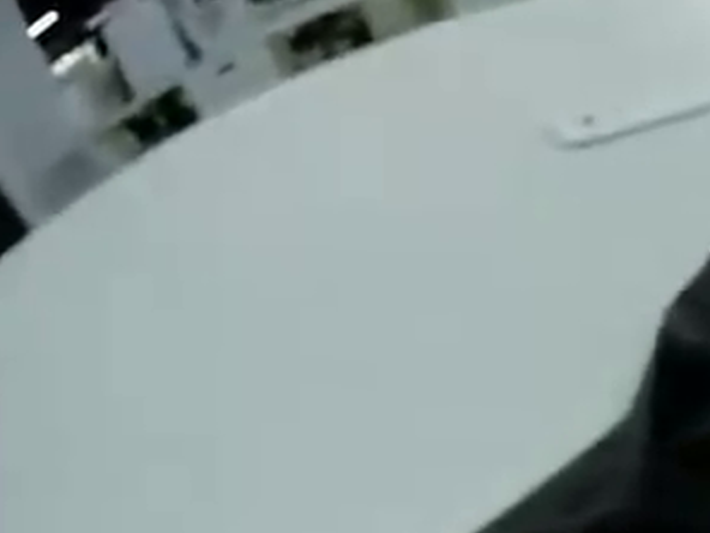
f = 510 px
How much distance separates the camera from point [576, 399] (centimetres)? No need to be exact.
18 centimeters

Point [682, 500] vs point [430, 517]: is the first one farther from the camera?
Nope

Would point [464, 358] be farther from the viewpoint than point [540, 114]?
Nope

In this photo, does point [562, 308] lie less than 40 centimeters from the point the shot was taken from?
Yep

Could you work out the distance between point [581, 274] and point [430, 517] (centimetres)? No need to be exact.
14 centimeters

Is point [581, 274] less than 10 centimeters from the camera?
Nope

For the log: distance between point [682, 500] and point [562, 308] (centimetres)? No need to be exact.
11 centimeters

